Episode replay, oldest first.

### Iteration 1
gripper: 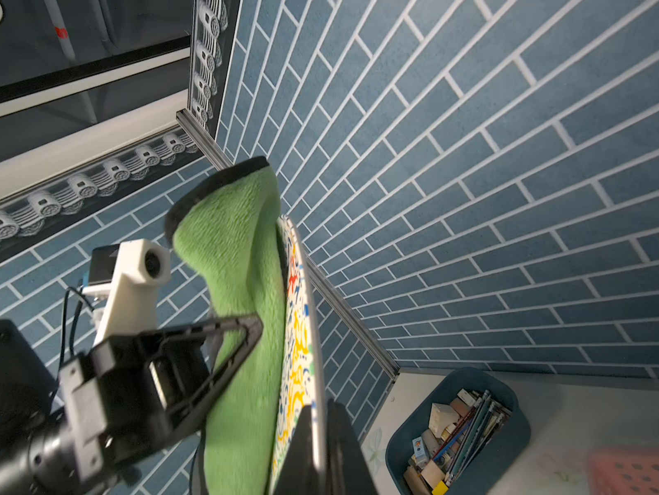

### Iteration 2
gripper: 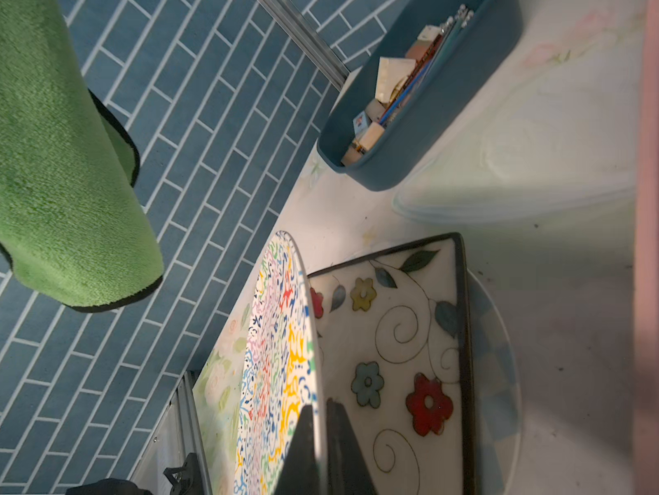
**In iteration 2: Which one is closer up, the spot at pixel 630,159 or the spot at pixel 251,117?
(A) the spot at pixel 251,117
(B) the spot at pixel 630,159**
(B)

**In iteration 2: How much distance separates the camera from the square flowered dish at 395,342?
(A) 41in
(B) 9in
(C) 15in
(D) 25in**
(B)

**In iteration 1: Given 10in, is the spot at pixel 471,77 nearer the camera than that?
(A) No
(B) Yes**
(A)

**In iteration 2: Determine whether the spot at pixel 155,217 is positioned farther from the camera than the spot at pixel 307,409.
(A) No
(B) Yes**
(B)

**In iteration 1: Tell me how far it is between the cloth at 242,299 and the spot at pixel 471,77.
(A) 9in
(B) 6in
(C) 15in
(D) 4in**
(C)

